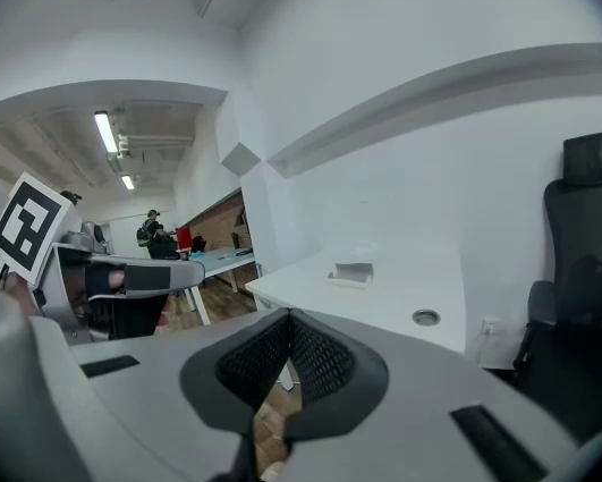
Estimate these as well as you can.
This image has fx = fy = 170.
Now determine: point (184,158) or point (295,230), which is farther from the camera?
Point (184,158).
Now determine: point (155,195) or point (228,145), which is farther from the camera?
Point (155,195).
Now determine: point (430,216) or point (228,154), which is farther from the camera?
Point (228,154).
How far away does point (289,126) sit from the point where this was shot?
Approx. 89.9 centimeters.
